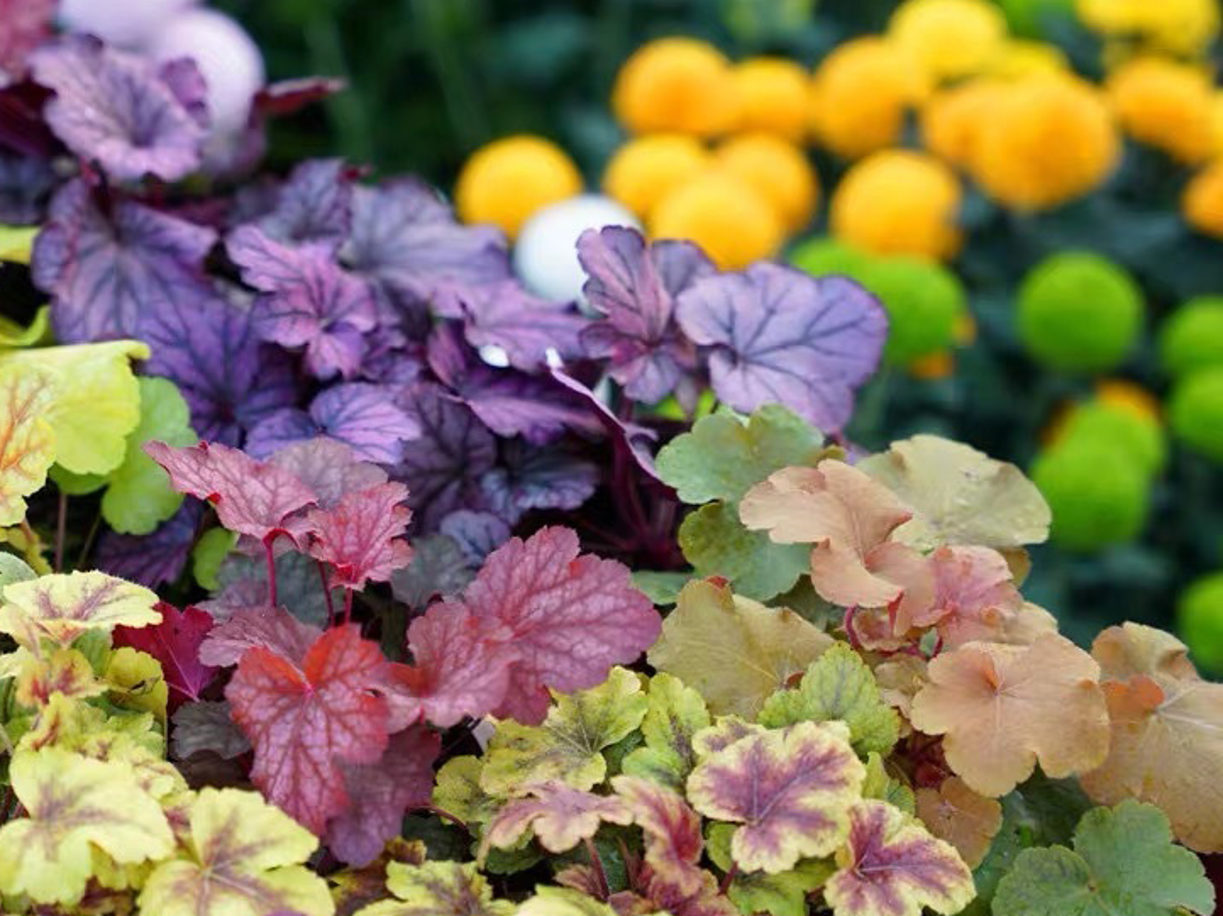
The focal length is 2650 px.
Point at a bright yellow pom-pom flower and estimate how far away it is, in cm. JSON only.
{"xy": [1045, 143], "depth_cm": 168.5}
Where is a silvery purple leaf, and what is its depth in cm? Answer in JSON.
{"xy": [786, 339], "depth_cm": 110.8}
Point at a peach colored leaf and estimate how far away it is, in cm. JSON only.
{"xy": [1015, 711], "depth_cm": 91.7}
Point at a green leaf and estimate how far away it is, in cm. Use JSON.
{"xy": [1112, 915], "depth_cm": 92.4}
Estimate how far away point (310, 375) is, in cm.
110.0
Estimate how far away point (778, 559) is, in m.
1.021
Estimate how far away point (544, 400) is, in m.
1.089
